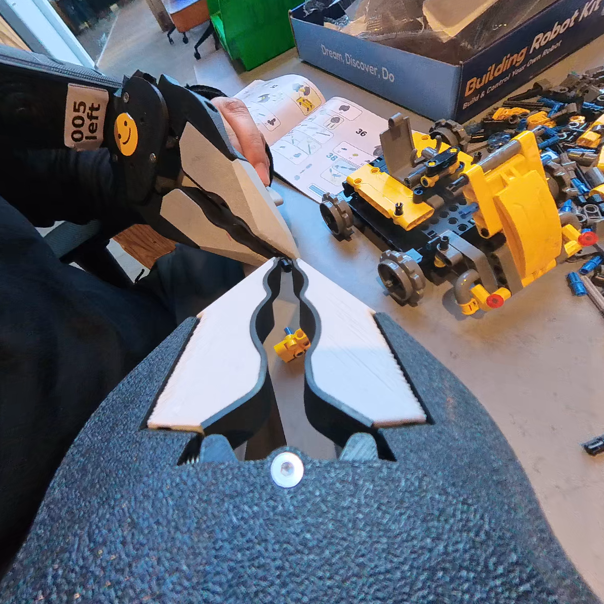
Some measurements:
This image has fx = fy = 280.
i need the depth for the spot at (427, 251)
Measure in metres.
about 0.194 metres

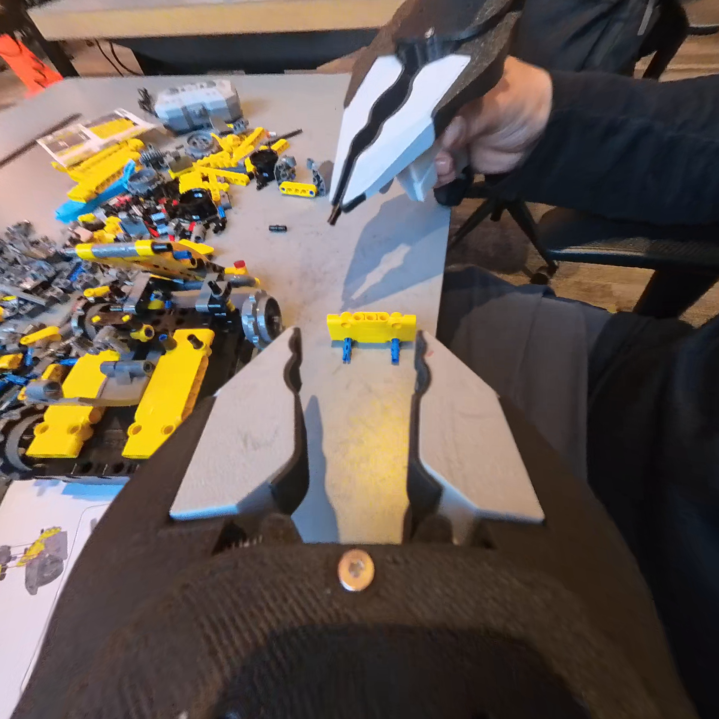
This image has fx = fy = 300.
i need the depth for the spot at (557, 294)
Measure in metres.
about 1.066 metres

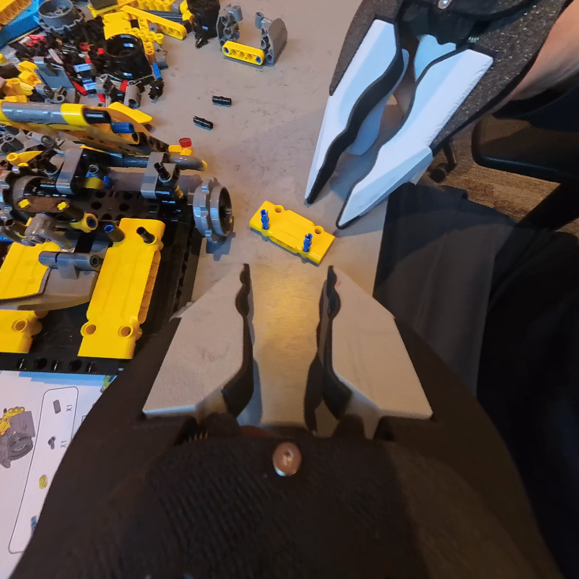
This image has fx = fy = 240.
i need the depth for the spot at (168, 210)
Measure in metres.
about 0.151 metres

